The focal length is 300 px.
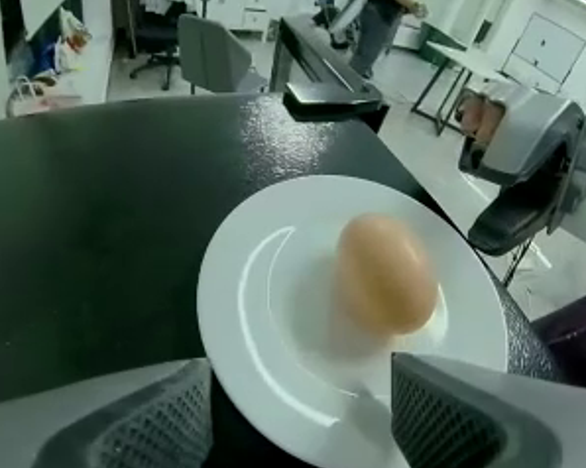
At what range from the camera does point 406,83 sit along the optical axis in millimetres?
3500

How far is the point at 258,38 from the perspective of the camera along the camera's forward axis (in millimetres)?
3512

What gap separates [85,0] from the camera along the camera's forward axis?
6.234ft

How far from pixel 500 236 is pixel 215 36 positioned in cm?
151.2

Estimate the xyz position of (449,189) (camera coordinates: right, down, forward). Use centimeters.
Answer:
(124.8, -34.6, 217.9)

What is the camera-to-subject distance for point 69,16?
4.884 feet

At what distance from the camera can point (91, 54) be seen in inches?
71.22

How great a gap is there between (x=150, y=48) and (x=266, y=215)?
3.259 meters

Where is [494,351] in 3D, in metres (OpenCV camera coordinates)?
(0.120, 0.072, 0.152)

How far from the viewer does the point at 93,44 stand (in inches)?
75.41

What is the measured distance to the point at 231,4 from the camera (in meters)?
2.971

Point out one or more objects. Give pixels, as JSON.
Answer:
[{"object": "plate", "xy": [274, 305]}]

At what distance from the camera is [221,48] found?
128.2 cm
